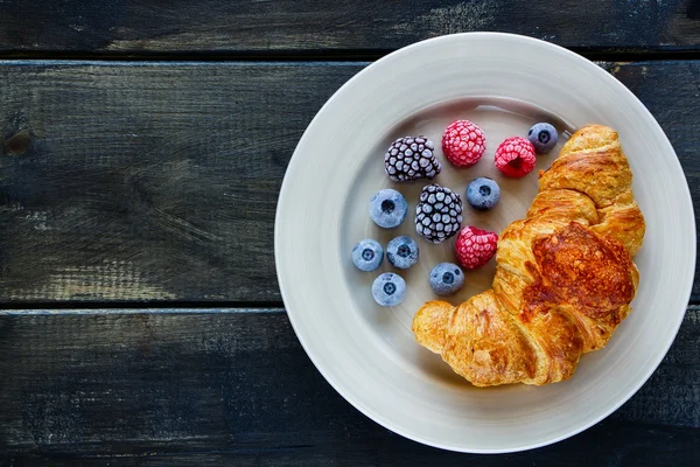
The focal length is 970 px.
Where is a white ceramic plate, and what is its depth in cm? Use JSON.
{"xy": [342, 222], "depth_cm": 49.2}
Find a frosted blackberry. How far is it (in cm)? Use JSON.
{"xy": [411, 159], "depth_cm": 47.6}
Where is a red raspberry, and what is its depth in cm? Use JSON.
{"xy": [463, 143], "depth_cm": 47.8}
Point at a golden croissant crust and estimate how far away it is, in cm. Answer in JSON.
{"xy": [551, 274], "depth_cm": 44.5}
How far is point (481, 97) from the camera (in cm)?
49.2
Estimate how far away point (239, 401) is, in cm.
51.8
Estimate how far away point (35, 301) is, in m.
0.522
